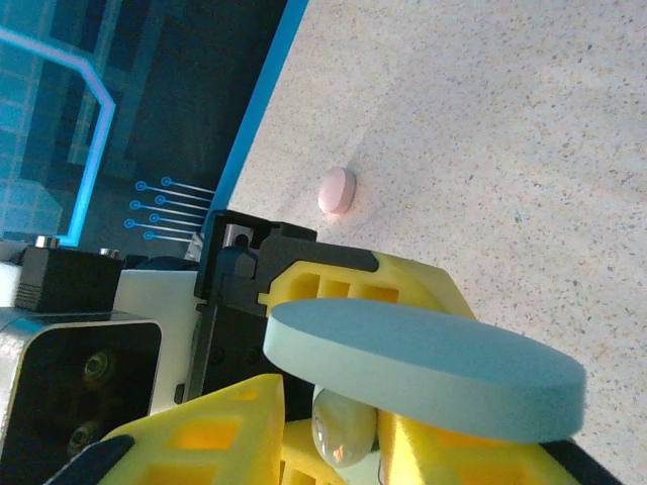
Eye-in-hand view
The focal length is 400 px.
In this image, the depth of the point at <157, 423> is roughly 6.7 centimetres.
The camera is separated from the point at <298, 254> by 11.7 centimetres.
The point at <19, 231> sits deeper in the scene than the point at <85, 306>, by 49.3 centimetres.
The distance between the camera and the point at <567, 82> comes out to 34.2 centimetres.
From where the picture was taken, the point at <514, 143> is about 36.9 centimetres away.
A straight line from the point at <176, 425> to the point at <157, 423> would be 0.3 centimetres long.
